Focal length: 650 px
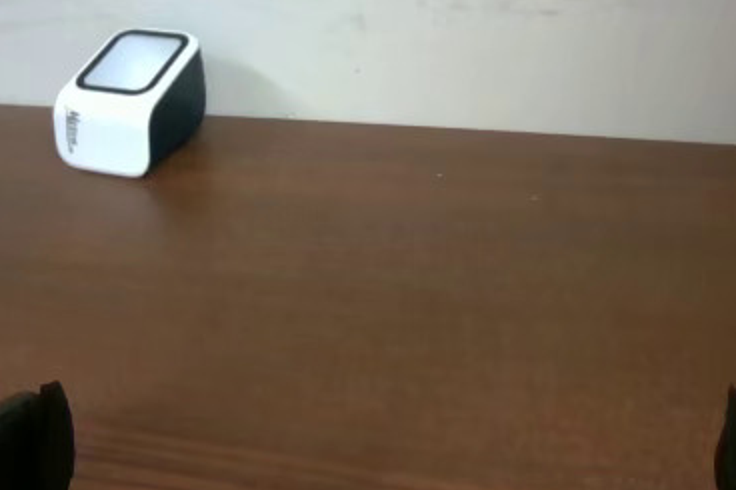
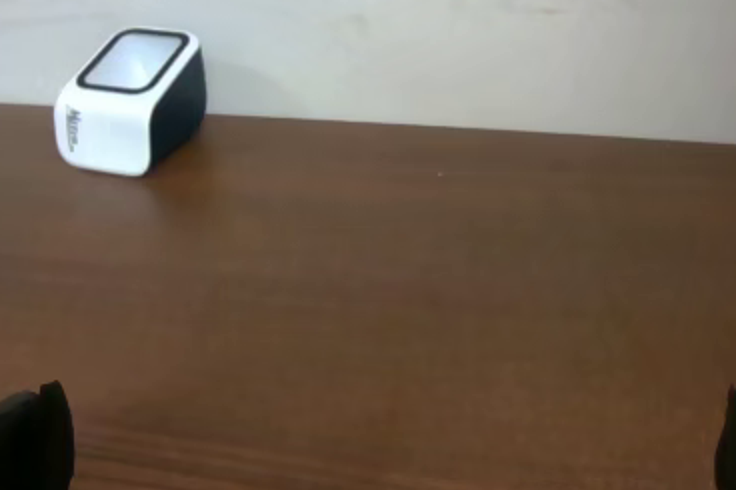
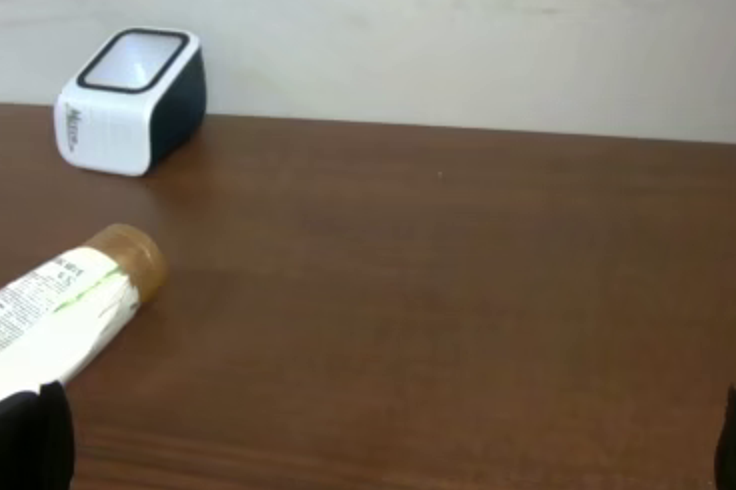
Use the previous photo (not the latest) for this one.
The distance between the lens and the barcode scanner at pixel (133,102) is 50.8 cm.
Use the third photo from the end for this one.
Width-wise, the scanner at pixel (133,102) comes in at 12.4 cm.
